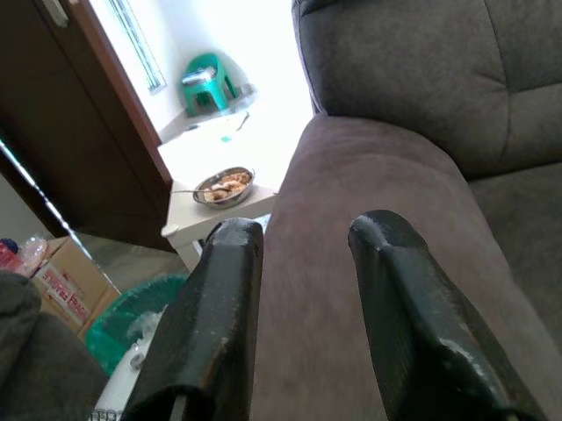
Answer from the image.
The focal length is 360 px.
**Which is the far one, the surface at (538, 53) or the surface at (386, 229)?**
surface at (538, 53)

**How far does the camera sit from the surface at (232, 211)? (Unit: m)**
0.87

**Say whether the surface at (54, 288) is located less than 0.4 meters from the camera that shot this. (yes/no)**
No.

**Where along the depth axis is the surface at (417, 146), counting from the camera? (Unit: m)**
0.52

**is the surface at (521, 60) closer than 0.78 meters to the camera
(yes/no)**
Yes.

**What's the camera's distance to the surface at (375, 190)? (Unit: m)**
0.39

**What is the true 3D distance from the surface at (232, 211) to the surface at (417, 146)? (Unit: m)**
0.48

